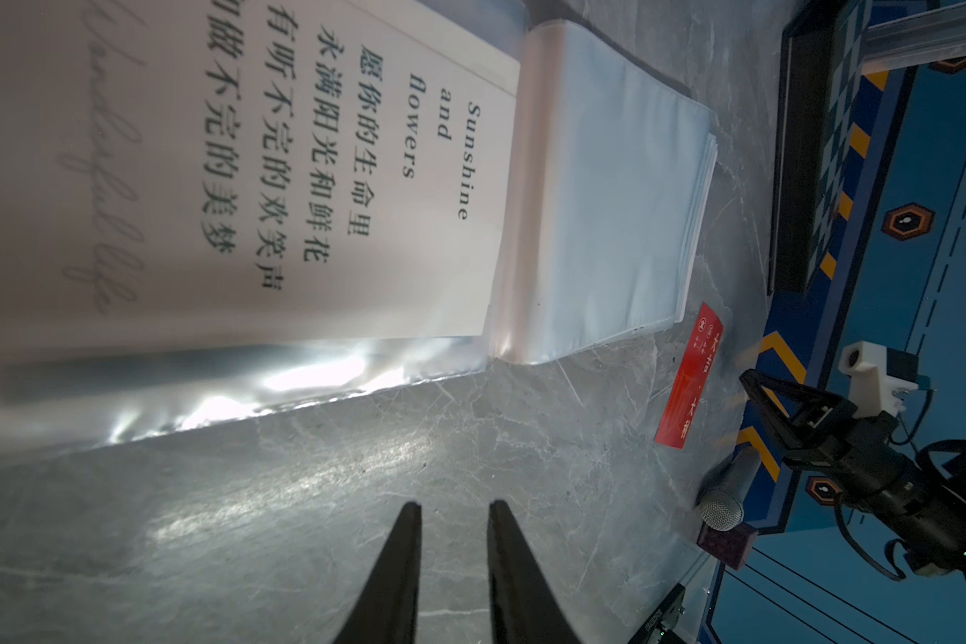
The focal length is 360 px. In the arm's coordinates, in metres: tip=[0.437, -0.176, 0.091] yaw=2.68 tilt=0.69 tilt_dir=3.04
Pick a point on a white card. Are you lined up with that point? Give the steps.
White card: pixel (152, 224)
Spot straight below the gripper: (351, 409)
Offset right in the image ≈ -0.052 m
Offset up in the image ≈ 0.071 m
Image right, in the arm's axes = (cos(yaw), sin(yaw)) = (cos(2.68), sin(2.68)) = (-0.895, 0.445)
Image up, in the arm's axes = (-sin(yaw), cos(yaw)) = (-0.445, -0.895)
Move = offset right · image right + offset up · image up = -0.052 · (-0.895, 0.445) + 0.071 · (-0.445, -0.895) = (0.015, -0.087) m
New position = tip + move = (0.437, -0.176) + (0.015, -0.087) = (0.452, -0.263) m
Length of the move = √(0.015² + (-0.087)²) = 0.088 m
Lined up (within 0.02 m)? 0.088 ≥ 0.02, so no
